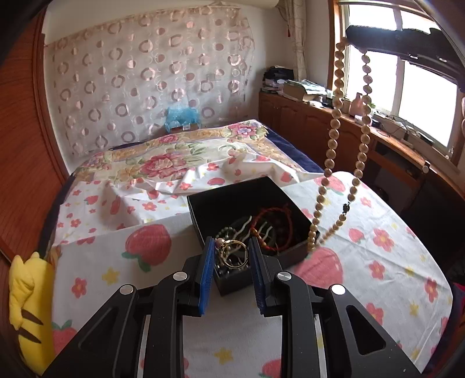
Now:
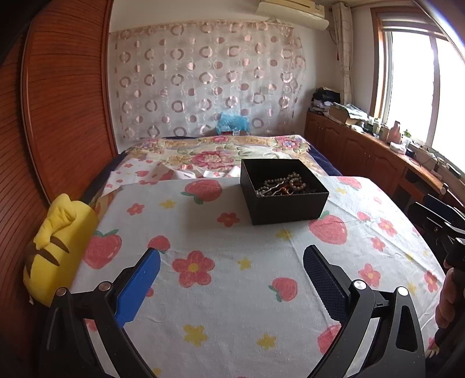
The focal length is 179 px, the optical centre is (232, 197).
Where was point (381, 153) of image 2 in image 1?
[345, 127]
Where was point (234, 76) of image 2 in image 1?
[178, 67]
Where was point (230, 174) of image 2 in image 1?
[185, 182]
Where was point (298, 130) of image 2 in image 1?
[251, 113]
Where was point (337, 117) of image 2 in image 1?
[293, 95]
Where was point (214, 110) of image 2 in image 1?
[160, 107]
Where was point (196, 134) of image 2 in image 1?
[144, 136]
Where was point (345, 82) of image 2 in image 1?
[298, 58]
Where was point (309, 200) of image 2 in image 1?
[295, 252]
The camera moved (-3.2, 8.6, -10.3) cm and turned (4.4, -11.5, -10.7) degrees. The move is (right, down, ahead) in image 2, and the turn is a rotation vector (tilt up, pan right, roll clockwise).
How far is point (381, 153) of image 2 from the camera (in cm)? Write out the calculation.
In image 1: (345, 127)
Lens distortion: too large to triangulate
Depth: about 103.8 cm
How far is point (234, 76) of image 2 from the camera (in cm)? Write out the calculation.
In image 1: (178, 67)
Lens distortion: too large to triangulate
Depth: about 170.9 cm
